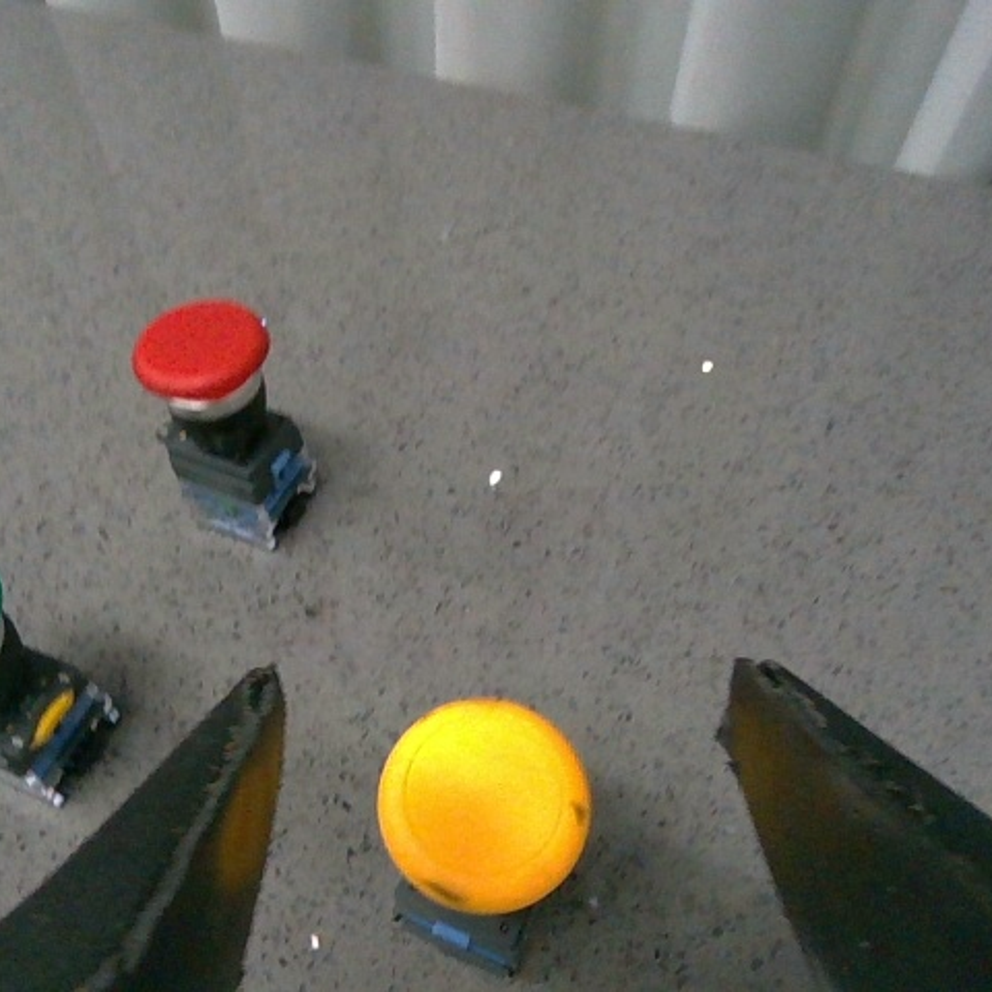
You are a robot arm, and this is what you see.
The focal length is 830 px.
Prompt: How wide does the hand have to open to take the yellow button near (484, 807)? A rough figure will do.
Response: 4 centimetres

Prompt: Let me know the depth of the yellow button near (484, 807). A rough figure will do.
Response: 15 centimetres

